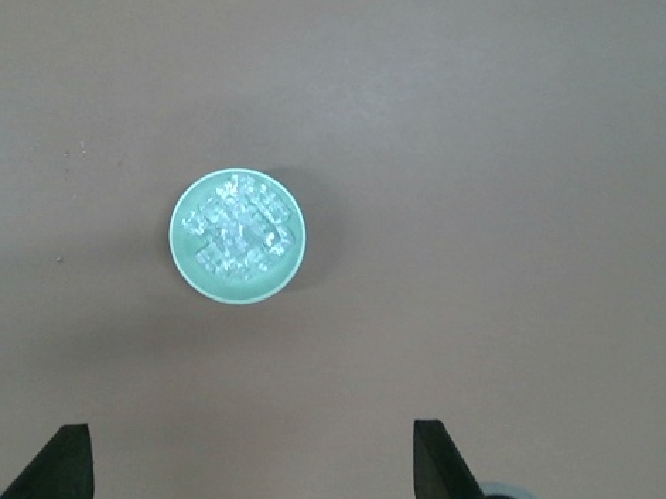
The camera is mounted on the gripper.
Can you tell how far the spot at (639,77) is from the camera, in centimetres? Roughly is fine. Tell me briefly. The camera is separated from the spot at (639,77) by 58 cm.
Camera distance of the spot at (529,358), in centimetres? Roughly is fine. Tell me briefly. From where the picture was taken, the spot at (529,358) is about 63 cm away.
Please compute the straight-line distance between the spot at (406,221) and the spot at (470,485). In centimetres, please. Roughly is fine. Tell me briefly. The spot at (406,221) and the spot at (470,485) sit about 48 cm from each other.
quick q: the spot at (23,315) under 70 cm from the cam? yes
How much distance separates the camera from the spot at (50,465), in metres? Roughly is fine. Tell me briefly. The distance from the camera to the spot at (50,465) is 0.12 m.
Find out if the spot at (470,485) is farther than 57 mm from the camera yes
